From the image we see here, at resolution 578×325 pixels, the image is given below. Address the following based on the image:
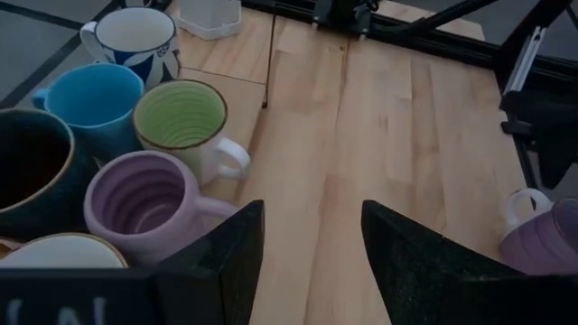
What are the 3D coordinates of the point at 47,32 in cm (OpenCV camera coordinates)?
(-149.6, -81.4, 177.7)

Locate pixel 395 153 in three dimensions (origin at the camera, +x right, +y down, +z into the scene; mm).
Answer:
(174, -20, 487)

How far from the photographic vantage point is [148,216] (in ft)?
0.976

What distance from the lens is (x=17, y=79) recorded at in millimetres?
1556

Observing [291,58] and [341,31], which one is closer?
[291,58]

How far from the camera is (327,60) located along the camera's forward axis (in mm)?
592

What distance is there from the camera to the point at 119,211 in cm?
25.8

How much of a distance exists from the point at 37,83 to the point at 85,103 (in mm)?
1741

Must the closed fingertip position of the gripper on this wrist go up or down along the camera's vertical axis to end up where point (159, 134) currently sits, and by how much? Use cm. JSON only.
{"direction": "up", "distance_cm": 5.0}

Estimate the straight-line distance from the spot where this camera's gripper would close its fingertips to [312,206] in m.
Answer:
0.306

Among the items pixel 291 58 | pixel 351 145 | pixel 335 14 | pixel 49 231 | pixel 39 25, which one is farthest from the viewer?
pixel 39 25

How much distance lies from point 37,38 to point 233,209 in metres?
2.248

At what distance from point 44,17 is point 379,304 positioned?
250.6 centimetres

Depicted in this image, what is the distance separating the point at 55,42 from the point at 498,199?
7.593 feet

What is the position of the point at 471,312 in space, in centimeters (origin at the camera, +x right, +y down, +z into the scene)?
(3.2, 2.6, 5.2)

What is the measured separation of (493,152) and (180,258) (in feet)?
1.979

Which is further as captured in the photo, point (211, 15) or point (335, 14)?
point (335, 14)

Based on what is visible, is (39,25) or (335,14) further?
(39,25)

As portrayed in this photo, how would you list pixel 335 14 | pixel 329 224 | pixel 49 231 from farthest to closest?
pixel 335 14, pixel 329 224, pixel 49 231

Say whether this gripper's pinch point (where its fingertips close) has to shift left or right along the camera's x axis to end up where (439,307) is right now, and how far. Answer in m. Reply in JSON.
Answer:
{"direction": "right", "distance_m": 0.021}

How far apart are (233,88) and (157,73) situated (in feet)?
0.417

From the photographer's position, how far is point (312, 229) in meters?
0.394

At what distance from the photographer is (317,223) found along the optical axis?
400mm

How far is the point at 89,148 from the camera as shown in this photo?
0.284m

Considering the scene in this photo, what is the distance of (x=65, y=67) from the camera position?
1.655 meters

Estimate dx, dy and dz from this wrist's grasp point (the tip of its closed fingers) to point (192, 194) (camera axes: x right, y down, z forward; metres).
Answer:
(-0.089, 0.005, 0.126)

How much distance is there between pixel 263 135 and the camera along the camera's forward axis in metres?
0.465
